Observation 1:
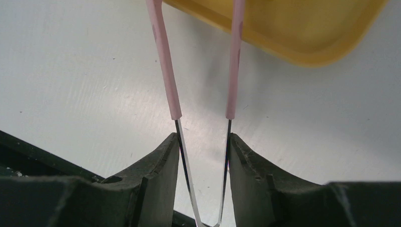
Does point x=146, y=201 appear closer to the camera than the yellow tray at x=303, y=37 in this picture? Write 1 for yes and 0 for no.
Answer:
1
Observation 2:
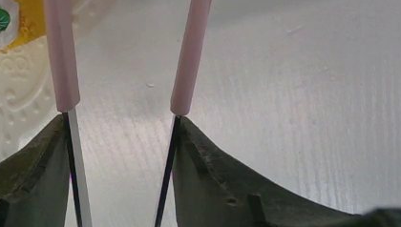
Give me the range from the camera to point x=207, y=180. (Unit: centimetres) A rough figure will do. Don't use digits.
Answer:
Nine centimetres.
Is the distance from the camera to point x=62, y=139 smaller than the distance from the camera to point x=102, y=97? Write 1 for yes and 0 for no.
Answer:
1
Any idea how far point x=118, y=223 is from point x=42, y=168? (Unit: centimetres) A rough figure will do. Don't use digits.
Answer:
Fourteen centimetres.
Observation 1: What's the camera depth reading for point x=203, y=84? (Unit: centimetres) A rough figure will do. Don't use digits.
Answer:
Eighteen centimetres.
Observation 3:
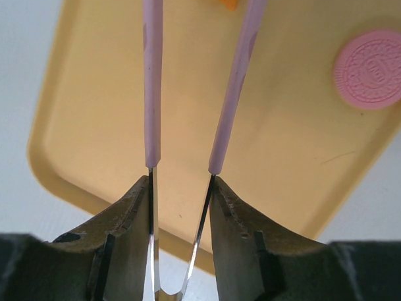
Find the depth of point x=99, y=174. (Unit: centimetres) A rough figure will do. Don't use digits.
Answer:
Twenty-two centimetres.
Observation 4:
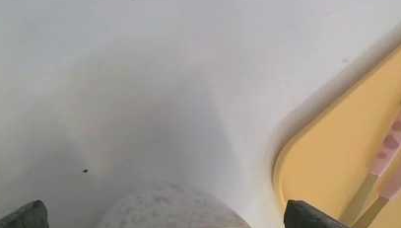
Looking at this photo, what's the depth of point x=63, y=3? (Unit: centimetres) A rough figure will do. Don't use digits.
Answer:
Twenty-four centimetres.
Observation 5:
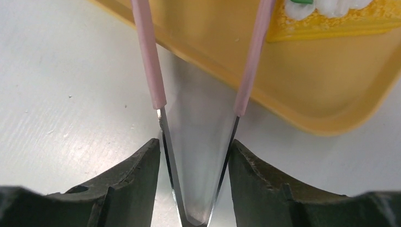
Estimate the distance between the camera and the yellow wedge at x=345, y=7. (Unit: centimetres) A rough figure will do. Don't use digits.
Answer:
Eleven centimetres.
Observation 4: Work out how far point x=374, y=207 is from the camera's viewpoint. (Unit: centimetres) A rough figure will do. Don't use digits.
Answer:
Forty-three centimetres.
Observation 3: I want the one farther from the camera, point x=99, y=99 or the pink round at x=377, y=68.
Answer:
Point x=99, y=99.
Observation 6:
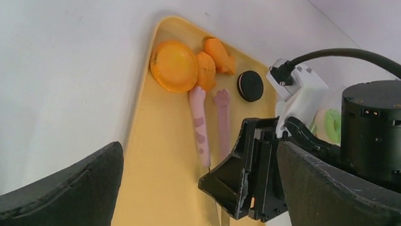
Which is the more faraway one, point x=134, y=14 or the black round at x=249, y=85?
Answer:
The black round at x=249, y=85.
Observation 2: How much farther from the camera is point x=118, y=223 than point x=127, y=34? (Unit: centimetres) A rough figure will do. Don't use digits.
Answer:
Five centimetres.
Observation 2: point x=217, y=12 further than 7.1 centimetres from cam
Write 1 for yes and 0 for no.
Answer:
1
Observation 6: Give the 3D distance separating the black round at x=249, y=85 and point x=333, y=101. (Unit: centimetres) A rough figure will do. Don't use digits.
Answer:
Twenty-four centimetres.
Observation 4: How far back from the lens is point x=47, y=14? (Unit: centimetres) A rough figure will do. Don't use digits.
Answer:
Twenty-three centimetres.
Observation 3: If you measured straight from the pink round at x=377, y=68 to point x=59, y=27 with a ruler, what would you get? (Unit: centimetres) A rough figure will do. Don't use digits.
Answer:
Twenty centimetres.
